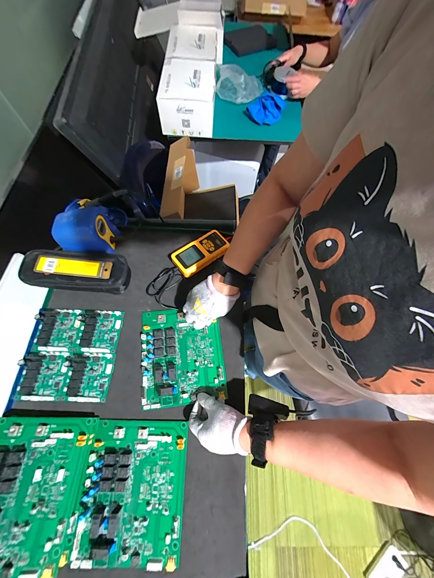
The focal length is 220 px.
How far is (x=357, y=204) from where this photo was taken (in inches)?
7.01

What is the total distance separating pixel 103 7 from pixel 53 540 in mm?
1695

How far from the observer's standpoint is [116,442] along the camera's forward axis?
40.8cm

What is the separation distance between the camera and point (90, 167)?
95.6cm

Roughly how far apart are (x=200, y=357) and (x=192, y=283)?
0.180 m

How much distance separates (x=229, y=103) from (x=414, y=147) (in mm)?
1029

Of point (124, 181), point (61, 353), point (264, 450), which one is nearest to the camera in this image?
point (264, 450)

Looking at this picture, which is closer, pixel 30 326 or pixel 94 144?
pixel 30 326

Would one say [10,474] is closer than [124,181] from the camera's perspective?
Yes

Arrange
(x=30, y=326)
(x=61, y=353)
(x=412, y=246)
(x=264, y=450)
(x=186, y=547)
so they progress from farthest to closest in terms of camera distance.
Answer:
(x=30, y=326)
(x=61, y=353)
(x=186, y=547)
(x=264, y=450)
(x=412, y=246)

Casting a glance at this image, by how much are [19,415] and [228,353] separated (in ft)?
1.381

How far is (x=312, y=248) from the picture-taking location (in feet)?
0.714

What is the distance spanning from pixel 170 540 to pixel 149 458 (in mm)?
120

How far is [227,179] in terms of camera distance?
3.942 feet

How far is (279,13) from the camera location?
1.163m

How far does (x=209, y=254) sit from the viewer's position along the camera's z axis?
534 mm

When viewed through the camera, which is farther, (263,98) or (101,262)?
(263,98)

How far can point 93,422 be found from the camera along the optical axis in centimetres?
41.3

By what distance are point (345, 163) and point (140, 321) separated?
1.531 ft

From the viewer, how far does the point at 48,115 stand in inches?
31.48

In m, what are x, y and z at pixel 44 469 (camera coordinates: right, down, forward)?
(-0.294, 0.308, 0.375)

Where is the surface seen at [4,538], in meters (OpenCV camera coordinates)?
(-0.320, 0.377, 0.331)

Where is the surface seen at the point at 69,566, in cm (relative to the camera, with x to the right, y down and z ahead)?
(-23.1, 43.5, 34.3)
